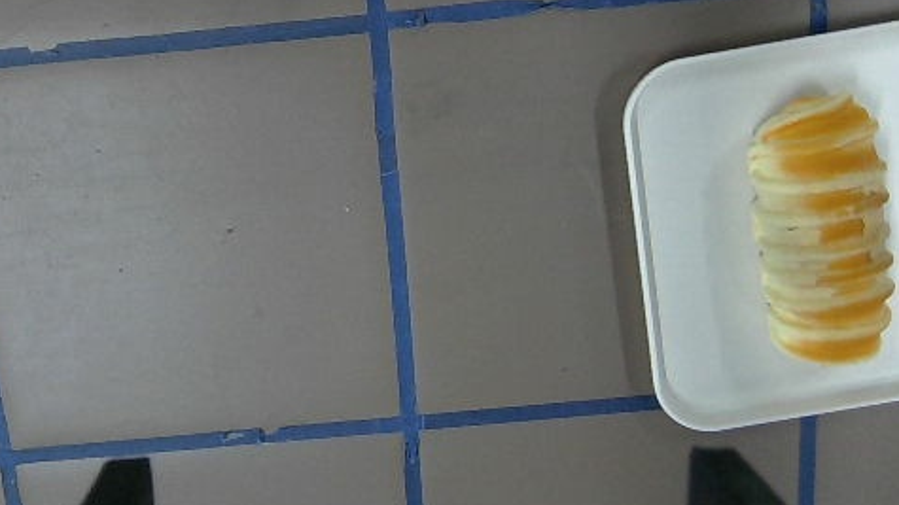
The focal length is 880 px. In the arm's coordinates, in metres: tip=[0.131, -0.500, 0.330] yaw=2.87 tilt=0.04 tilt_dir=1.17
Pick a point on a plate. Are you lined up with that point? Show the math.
Plate: at (693, 112)
Going straight down, the gripper lands at: (376, 170)
Gap right in the picture ≈ 0.174 m
Gap up in the picture ≈ 0.029 m
Picture right, in the arm's axes = (cos(yaw), sin(yaw)) = (cos(2.87), sin(2.87)) = (-0.963, 0.268)
Picture up, in the arm's axes = (-sin(yaw), cos(yaw)) = (-0.268, -0.963)
Move = gap right * picture right + gap up * picture up = 0.174 * (-0.963, 0.268) + 0.029 * (-0.268, -0.963) = (-0.175, 0.019) m
Goal = tip + move = (0.131, -0.500) + (-0.175, 0.019) = (-0.044, -0.481) m
Distance to move = sqrt((-0.175)^2 + 0.019^2) = 0.176 m
Lined up (within 0.02 m)? 0.176 >= 0.02, so no
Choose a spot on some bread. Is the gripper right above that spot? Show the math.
Bread: at (814, 163)
Going straight down, the gripper lands at: (376, 170)
Gap right in the picture ≈ 0.223 m
Gap up in the picture ≈ 0.005 m
Picture right, in the arm's axes = (cos(yaw), sin(yaw)) = (cos(2.87), sin(2.87)) = (-0.963, 0.268)
Picture up, in the arm's axes = (-sin(yaw), cos(yaw)) = (-0.268, -0.963)
Move = gap right * picture right + gap up * picture up = 0.223 * (-0.963, 0.268) + 0.005 * (-0.268, -0.963) = (-0.216, 0.055) m
Goal = tip + move = (0.131, -0.500) + (-0.216, 0.055) = (-0.085, -0.445) m
Distance to move = sqrt((-0.216)^2 + 0.055^2) = 0.223 m
Lined up (within 0.02 m)? 0.223 >= 0.02, so no
